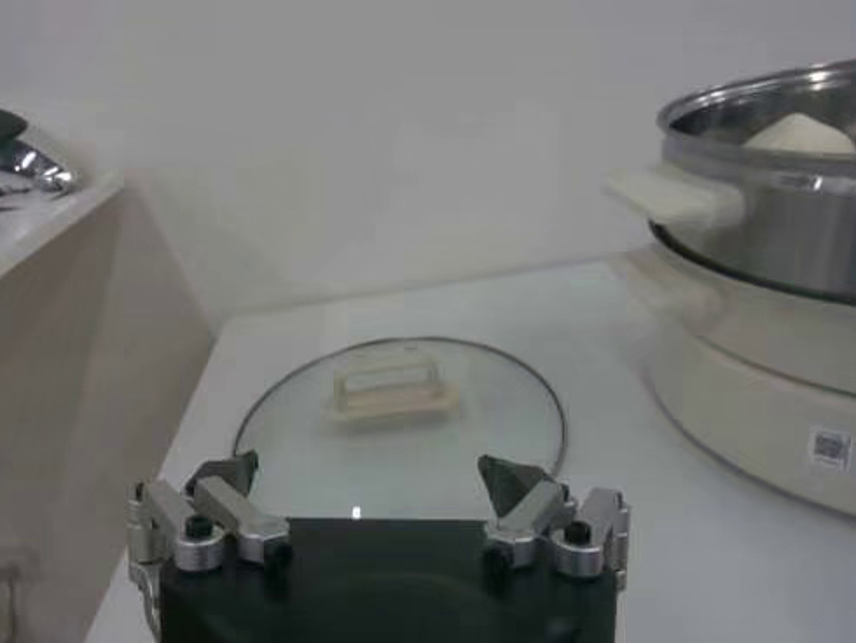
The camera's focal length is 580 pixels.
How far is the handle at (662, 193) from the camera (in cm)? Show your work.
Physical span ≈ 8.1 cm
Endpoints: (613, 177), (739, 219)
Span in pixels = √((739 - 613)² + (219 - 177)²) = 133 px
Distance from the camera = focal length · physical span / span in pixels = 580 · 8.1 / 133 = 35.3 cm
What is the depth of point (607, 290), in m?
0.63
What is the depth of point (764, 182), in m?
0.30
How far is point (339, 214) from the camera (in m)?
0.69
